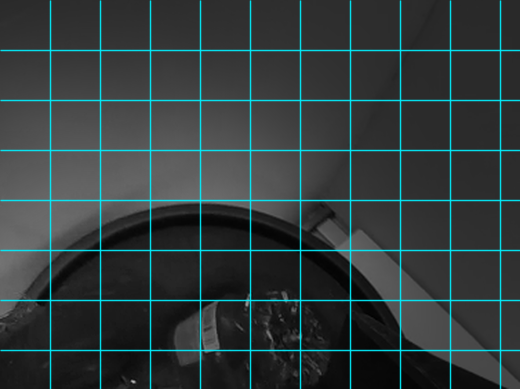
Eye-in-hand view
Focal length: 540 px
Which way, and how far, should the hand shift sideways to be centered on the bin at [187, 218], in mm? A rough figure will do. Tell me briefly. The left/right gap between the gripper fingers and the bin at [187, 218] measures 7 millimetres left.
